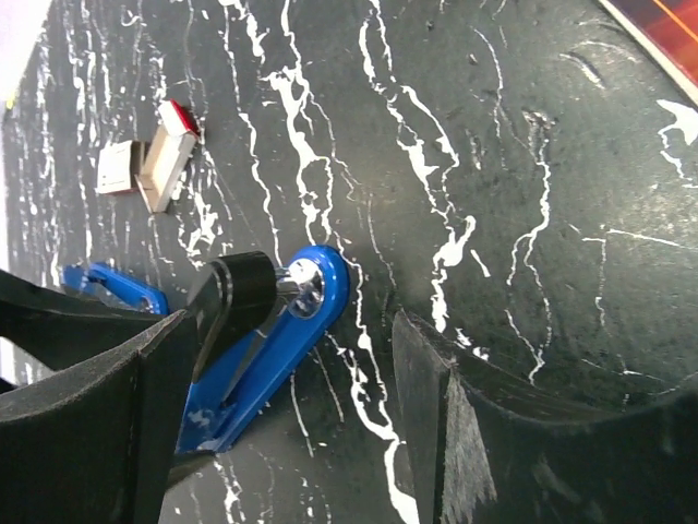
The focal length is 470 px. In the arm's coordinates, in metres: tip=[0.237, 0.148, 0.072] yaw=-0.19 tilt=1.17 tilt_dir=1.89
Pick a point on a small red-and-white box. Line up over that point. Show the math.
Small red-and-white box: pixel (176, 133)
Where the gripper would land: (409, 316)
Offset right in the image ~ -0.175 m
Offset up in the image ~ 0.118 m
Image right, in the arm's axes = (cos(yaw), sin(yaw)) = (cos(-0.19), sin(-0.19)) = (0.982, -0.189)
Image up, in the arm's axes = (-sin(yaw), cos(yaw)) = (0.189, 0.982)
Move = offset right * image right + offset up * image up = -0.175 * (0.982, -0.189) + 0.118 * (0.189, 0.982) = (-0.150, 0.149) m
New position = tip + move = (0.237, 0.148) + (-0.150, 0.149) = (0.087, 0.297) m
Distance to move = sqrt((-0.150)**2 + 0.149**2) = 0.211 m
Lined up to begin with (within 0.02 m)? 0.211 >= 0.02, so no
